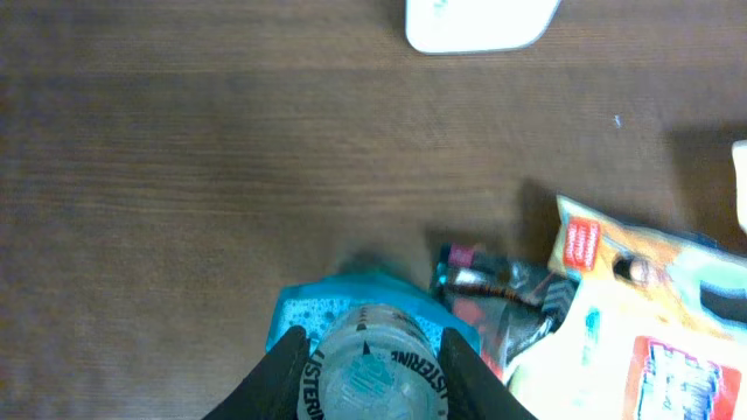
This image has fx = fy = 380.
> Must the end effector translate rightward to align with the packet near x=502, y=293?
Yes.
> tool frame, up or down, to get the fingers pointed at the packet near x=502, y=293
Down.
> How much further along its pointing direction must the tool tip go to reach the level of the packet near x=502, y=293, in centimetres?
Around 11.5 centimetres.
